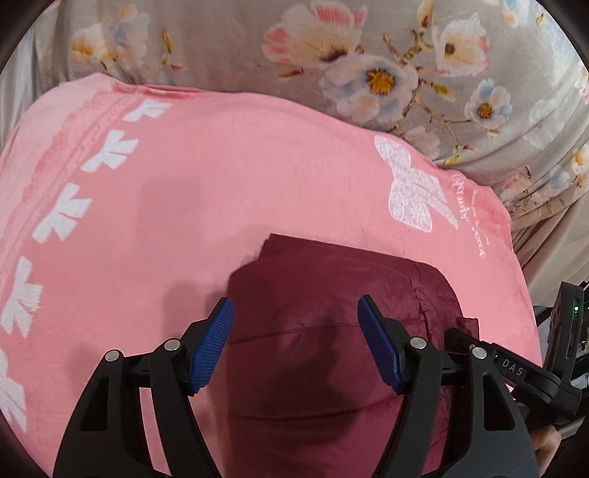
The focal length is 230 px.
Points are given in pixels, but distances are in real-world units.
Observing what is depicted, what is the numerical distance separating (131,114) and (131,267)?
36.7cm

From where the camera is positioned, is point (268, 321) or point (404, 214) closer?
point (268, 321)

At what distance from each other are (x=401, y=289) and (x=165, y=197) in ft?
1.022

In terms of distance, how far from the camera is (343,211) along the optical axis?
1.127ft

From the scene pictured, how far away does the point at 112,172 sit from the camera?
0.274 meters

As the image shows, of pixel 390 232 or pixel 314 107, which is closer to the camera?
pixel 390 232

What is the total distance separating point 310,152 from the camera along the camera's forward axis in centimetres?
38.9

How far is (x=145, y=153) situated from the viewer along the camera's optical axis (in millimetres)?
311

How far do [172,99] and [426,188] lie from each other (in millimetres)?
631

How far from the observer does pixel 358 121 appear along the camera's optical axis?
1.654 feet

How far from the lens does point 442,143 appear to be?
0.497 meters

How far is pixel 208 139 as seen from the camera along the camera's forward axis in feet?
1.156

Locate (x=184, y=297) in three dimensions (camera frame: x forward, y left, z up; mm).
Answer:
(213, 114, -61)

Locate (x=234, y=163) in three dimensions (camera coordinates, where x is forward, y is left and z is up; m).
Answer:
(0.340, 0.096, 0.121)

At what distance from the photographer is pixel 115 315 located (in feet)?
0.570

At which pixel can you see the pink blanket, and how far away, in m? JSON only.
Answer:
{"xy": [206, 191], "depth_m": 0.303}

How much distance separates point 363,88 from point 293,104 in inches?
6.56
